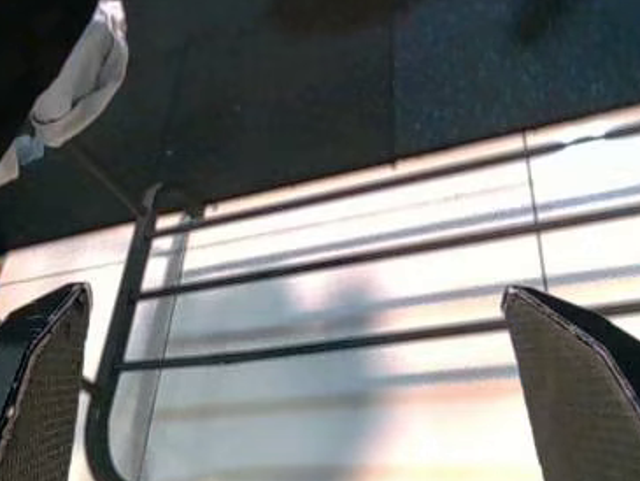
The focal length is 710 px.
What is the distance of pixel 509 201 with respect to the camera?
2.975 feet

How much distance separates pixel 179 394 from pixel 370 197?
36.8cm

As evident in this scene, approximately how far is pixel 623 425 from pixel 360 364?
2.570 ft

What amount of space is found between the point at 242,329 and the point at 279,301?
2.42 inches

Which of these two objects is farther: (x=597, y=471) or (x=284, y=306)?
(x=284, y=306)

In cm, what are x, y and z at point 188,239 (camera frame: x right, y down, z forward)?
(-20.0, -0.2, 106.0)

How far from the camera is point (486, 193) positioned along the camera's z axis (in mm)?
924

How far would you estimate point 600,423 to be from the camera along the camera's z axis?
0.299ft

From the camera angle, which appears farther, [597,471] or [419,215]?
[419,215]

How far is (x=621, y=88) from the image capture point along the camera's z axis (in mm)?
933

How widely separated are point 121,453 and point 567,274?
0.587 metres

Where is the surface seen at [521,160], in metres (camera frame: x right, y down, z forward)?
(0.253, -0.102, 0.933)

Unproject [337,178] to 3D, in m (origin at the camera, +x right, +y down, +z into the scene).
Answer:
(0.023, -0.090, 1.027)

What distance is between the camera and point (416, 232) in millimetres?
927

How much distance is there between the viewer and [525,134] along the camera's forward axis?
0.953 metres

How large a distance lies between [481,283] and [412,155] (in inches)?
8.80

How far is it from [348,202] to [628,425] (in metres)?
0.918

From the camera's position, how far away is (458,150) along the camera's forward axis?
0.973m

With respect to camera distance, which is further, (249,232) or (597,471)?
(249,232)

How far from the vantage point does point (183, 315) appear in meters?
0.988

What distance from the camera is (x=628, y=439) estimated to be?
8.5 cm
